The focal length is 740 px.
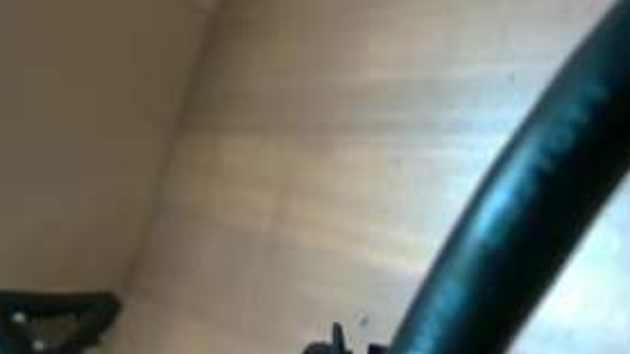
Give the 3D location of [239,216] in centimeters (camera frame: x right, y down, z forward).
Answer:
(-8.5, 4.4, 85.9)

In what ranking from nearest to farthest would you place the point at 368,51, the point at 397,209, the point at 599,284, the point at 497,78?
the point at 599,284 → the point at 497,78 → the point at 397,209 → the point at 368,51

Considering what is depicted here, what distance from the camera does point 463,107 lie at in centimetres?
66.0

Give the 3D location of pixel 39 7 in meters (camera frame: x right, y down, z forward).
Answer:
(-0.327, -0.202, 0.882)

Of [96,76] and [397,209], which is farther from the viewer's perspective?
[96,76]

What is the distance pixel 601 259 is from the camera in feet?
1.746

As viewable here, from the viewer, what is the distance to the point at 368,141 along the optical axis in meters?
0.737

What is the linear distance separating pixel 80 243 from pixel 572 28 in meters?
0.656

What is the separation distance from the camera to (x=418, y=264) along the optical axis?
65.5 cm

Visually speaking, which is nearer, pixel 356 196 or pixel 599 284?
pixel 599 284

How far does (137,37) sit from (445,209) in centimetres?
51.2

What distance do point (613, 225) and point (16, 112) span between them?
679 mm

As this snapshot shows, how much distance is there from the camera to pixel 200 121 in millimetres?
973

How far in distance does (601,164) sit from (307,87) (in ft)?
2.600

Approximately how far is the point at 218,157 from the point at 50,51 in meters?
0.238

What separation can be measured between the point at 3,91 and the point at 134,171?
19.3 cm

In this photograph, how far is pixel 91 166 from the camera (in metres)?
0.951

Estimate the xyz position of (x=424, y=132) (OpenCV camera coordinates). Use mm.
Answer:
(104, -42, 688)

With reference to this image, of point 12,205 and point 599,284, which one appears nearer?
point 599,284

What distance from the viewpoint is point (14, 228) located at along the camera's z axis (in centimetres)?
90.4

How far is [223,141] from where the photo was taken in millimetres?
921

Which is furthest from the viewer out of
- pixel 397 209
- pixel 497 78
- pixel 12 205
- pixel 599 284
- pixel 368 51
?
pixel 12 205

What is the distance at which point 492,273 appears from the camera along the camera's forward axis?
4.7cm
